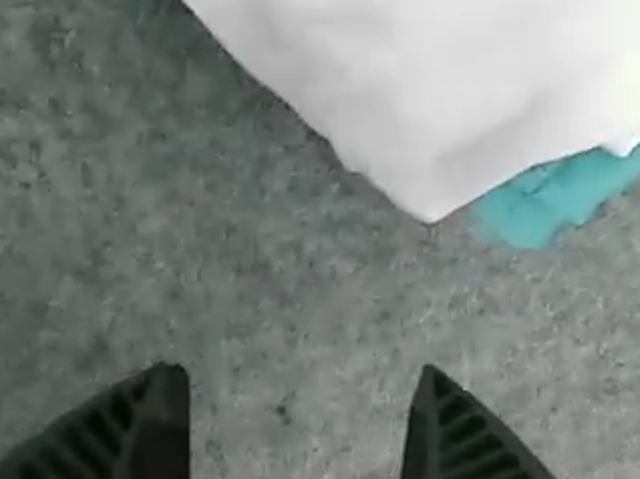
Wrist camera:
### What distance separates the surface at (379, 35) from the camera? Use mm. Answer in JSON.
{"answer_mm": 142}

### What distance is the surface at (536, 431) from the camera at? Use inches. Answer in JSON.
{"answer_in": 10.3}

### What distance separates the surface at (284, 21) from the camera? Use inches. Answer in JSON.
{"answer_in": 5.6}

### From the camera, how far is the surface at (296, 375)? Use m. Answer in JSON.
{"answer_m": 0.244}

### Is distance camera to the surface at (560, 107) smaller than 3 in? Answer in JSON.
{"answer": false}

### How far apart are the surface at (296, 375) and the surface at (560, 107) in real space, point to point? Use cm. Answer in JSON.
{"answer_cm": 11.6}

